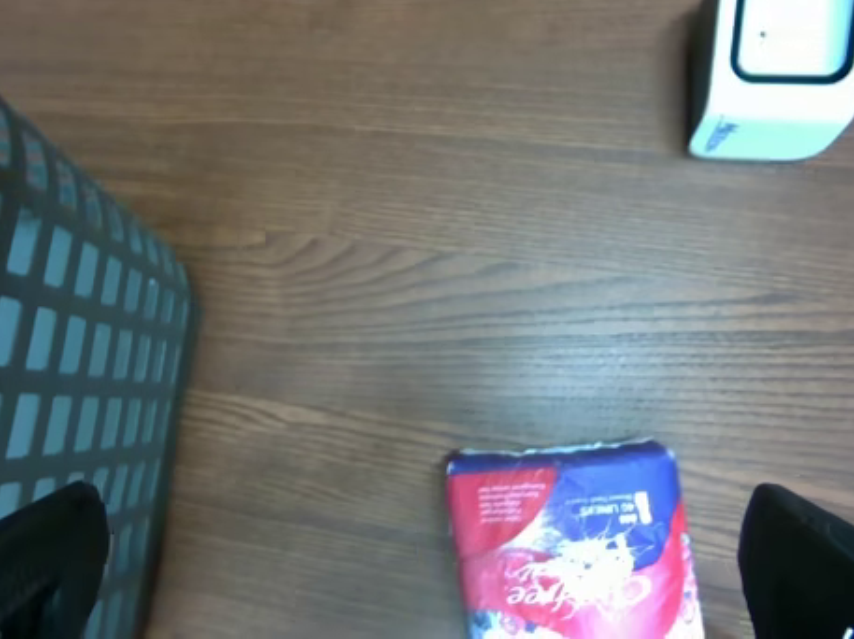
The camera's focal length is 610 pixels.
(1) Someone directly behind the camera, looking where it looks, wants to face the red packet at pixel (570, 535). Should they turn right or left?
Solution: right
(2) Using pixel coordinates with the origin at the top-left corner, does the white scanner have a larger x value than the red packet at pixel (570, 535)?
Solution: yes
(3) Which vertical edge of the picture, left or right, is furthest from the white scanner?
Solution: left
